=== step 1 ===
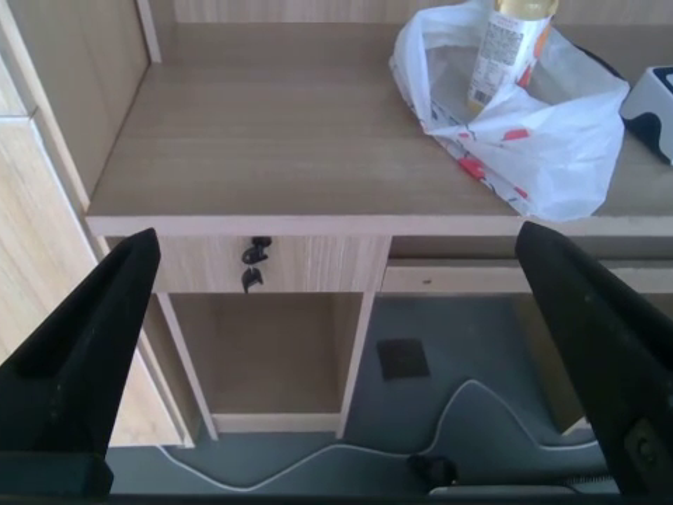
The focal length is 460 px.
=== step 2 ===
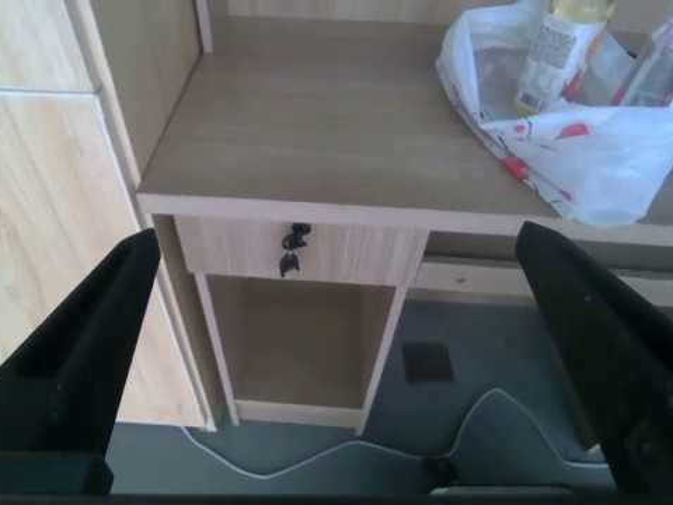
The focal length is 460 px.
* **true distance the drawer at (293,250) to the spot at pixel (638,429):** 0.474 m
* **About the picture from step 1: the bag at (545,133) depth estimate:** 0.458 m
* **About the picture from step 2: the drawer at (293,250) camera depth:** 0.548 m
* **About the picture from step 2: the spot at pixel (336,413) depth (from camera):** 0.970 m
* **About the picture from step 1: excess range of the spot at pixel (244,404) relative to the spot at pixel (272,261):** 0.404 m
